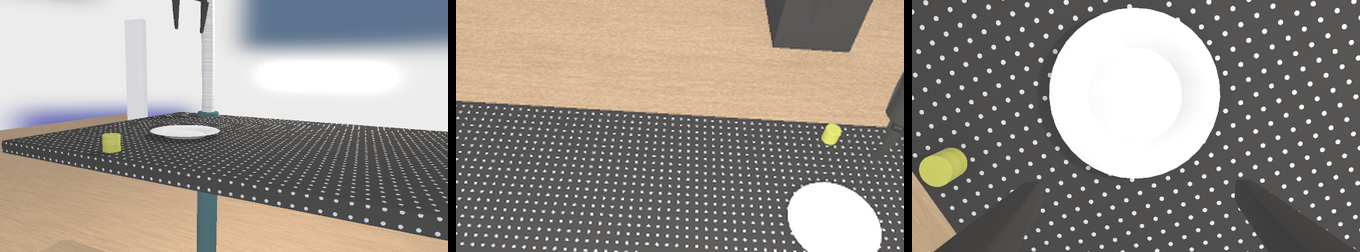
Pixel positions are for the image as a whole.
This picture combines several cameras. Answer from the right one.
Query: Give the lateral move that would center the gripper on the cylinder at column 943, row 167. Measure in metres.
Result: 0.212 m left.
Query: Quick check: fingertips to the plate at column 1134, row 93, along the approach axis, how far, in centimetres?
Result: Approximately 27.8 cm.
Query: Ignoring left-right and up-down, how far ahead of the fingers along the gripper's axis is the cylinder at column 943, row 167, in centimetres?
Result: Approximately 25.3 cm.
